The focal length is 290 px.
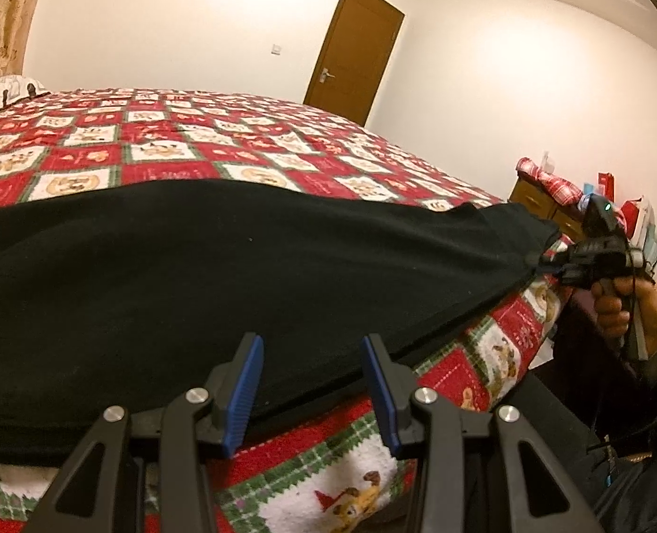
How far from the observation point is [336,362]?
127 mm

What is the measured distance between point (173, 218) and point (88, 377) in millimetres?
101

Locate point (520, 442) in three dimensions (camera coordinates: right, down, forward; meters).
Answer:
(0.054, 0.048, 0.055)

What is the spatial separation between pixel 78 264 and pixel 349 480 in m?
0.163

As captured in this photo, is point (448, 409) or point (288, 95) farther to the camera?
point (288, 95)

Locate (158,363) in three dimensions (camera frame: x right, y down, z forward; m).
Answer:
(-0.065, 0.038, 0.093)

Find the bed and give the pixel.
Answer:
(234, 134)

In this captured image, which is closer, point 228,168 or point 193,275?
point 193,275

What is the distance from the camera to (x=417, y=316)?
16.8 centimetres

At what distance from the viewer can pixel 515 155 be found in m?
1.818

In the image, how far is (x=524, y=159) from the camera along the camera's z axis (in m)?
1.508

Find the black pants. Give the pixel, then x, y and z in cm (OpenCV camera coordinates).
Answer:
(206, 286), at (-5.8, 0.9, 12.9)

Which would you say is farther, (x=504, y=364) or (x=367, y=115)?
(x=367, y=115)

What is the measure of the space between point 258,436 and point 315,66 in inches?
117.16

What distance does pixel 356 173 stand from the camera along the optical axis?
1.498ft

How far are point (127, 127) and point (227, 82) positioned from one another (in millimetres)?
2147

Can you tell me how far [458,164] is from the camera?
2.272 meters

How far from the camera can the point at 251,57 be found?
75.53 inches

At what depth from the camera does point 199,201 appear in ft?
0.536
